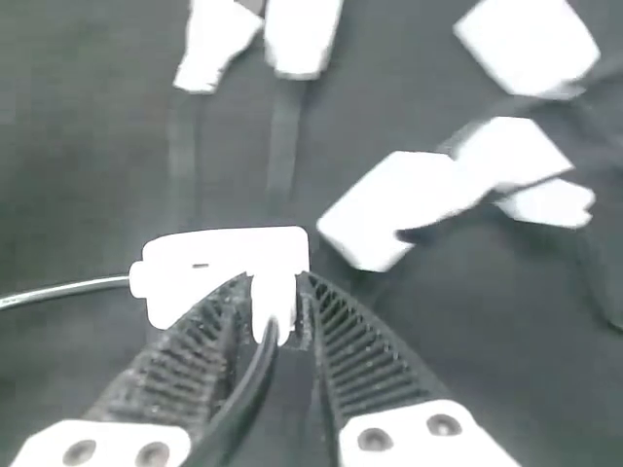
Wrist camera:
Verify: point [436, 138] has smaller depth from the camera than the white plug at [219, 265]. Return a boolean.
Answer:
False
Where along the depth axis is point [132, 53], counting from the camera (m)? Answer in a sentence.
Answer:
The camera is separated from point [132, 53] by 0.203 m.
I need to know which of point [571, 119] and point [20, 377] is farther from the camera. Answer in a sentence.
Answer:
Of point [571, 119] and point [20, 377], the one sitting further away is point [571, 119].
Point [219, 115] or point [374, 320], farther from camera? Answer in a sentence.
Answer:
Between point [374, 320] and point [219, 115], the one that lies farther from the camera is point [219, 115].
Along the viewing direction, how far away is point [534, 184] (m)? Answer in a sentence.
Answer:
The distance between the lens and point [534, 184] is 0.189 m.
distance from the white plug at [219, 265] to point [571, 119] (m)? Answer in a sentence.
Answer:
A straight line from the white plug at [219, 265] to point [571, 119] would be 0.191 m long.
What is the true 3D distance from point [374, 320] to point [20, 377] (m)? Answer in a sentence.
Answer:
As the crow flies, point [374, 320] to point [20, 377] is 0.161 m.
